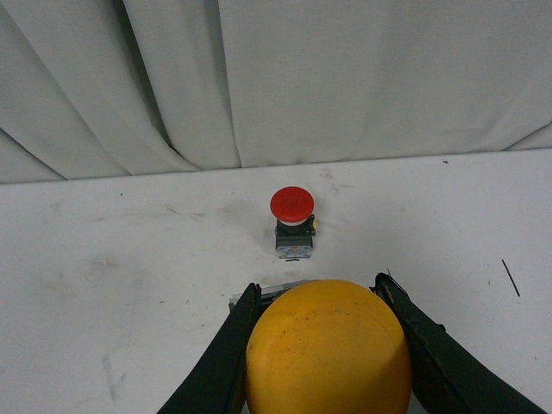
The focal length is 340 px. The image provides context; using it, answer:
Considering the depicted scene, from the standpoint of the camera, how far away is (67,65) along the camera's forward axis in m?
0.271

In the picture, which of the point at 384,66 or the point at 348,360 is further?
the point at 384,66

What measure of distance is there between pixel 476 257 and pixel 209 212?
28.5 centimetres

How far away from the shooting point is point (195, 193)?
1.351 ft

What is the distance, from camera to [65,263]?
367 mm

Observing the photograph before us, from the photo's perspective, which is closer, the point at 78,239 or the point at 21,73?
the point at 21,73

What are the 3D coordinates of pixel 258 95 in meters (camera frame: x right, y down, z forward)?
(-0.017, -0.106, 0.315)

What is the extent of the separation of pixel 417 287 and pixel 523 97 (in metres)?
0.219

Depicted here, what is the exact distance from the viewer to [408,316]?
0.080 meters

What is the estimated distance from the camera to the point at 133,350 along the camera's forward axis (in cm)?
30.7

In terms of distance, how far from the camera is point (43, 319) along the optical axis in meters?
0.330

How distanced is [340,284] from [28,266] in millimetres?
408

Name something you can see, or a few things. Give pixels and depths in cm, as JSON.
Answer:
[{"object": "held button", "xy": [292, 221], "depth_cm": 29.4}, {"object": "yellow button", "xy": [327, 349], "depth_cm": 6.9}]

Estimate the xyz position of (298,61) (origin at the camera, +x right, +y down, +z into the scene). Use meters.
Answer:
(0.019, -0.126, 0.289)

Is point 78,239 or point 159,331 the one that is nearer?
point 159,331

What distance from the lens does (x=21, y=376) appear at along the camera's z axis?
0.301 meters

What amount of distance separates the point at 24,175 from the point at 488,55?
20.28 inches

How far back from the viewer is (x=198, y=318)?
32.0 cm
